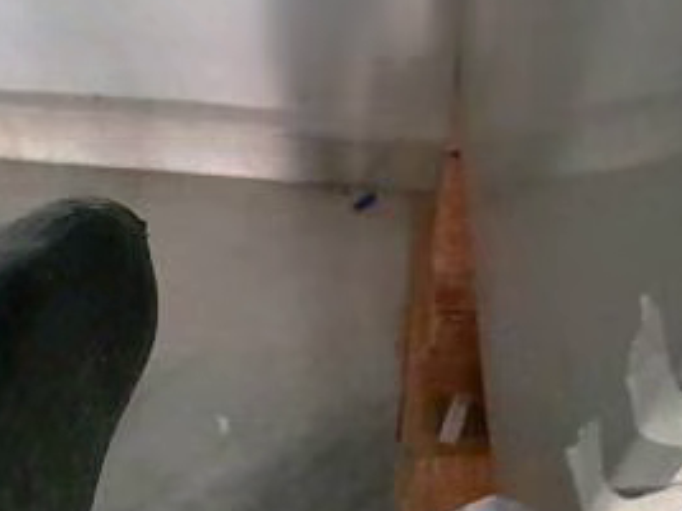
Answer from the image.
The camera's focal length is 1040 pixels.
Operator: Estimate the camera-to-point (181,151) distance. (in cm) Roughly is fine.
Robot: 90 cm
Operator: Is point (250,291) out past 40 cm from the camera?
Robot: yes
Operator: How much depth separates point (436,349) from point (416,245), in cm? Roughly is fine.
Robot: 16 cm
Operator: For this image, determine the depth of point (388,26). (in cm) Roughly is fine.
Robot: 76 cm
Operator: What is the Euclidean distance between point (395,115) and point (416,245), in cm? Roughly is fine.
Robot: 12 cm
